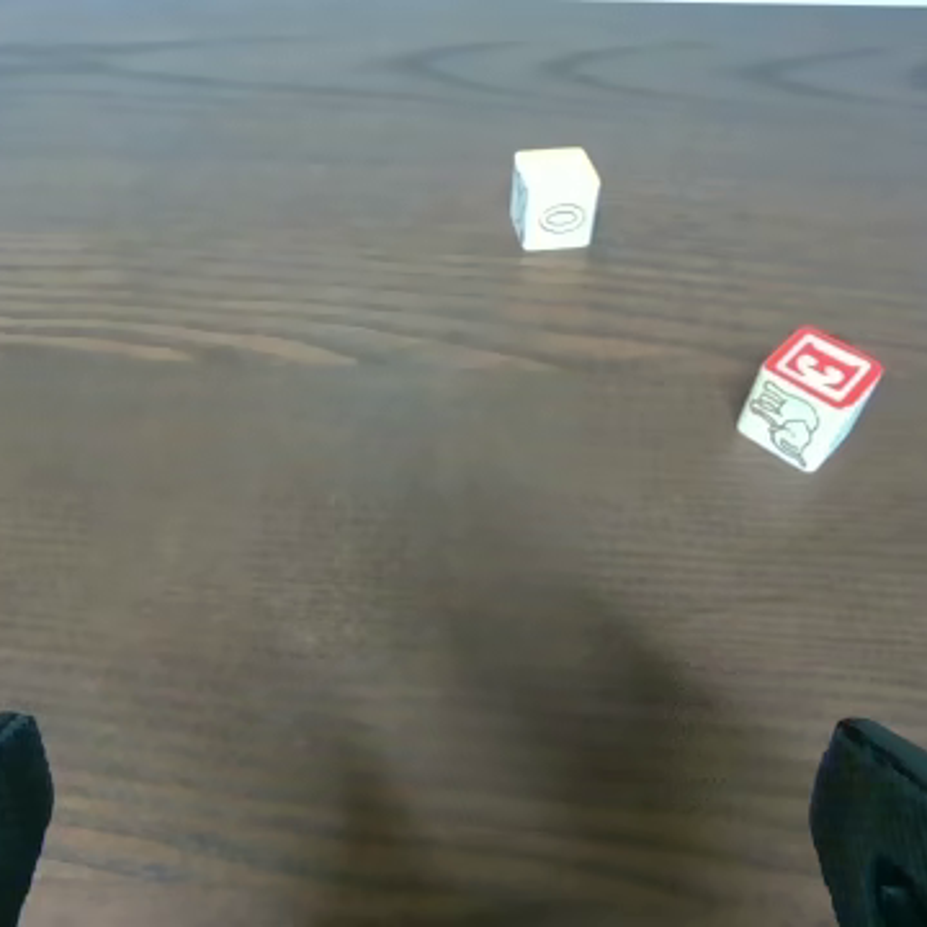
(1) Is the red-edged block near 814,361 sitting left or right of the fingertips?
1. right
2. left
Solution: 1
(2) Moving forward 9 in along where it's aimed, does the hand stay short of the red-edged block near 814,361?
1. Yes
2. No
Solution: 2
